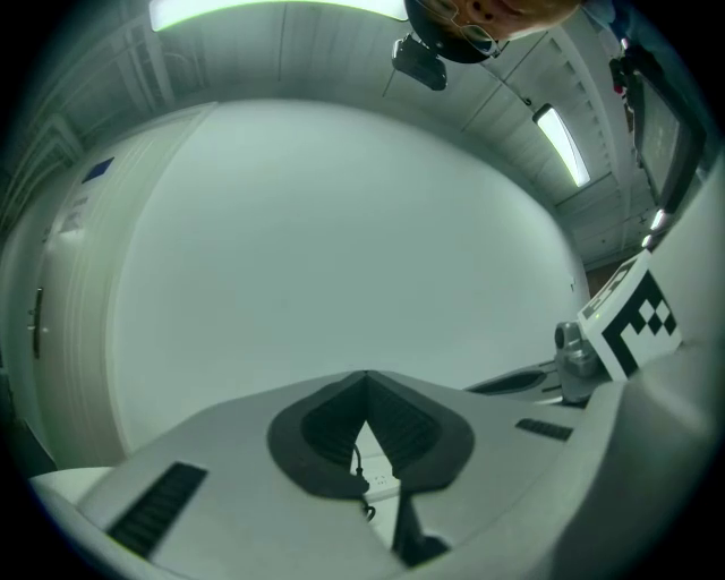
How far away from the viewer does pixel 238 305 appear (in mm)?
281

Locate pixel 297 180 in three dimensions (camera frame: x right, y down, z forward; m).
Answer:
(-0.168, -0.280, 0.382)

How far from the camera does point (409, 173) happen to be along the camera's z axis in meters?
0.521

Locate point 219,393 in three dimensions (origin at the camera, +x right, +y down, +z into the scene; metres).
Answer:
(-0.264, 0.193, 0.231)

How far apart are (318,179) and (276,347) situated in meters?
0.418

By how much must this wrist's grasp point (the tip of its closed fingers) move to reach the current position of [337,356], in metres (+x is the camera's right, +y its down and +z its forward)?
(-0.058, 0.078, 0.210)

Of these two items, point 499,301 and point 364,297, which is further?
point 499,301

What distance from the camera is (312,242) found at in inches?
14.02

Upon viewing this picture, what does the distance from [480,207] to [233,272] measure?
899 millimetres

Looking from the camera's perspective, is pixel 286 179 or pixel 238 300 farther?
pixel 286 179

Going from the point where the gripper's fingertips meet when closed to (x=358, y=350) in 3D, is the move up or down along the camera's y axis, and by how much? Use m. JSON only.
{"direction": "down", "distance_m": 0.071}

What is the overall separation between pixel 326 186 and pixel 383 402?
18.65 inches

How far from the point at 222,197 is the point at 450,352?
69.0cm

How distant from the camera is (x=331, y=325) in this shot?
33.0 centimetres

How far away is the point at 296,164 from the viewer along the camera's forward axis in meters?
0.393

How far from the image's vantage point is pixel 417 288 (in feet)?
1.361

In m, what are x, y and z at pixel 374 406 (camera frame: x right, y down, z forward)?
(0.007, 0.071, 0.092)

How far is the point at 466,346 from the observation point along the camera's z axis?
0.429 m

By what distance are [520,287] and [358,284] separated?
0.751 meters

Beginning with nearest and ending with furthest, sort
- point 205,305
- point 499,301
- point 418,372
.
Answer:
point 205,305 < point 418,372 < point 499,301

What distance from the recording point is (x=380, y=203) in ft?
1.452

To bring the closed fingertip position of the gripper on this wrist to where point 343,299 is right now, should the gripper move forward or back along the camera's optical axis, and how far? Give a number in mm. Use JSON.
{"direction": "forward", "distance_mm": 240}

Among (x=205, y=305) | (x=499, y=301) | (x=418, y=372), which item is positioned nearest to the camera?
(x=205, y=305)

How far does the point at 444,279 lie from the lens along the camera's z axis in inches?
17.77

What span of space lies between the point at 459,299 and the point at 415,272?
6.49 inches

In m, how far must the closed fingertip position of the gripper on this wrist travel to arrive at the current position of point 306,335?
0.234
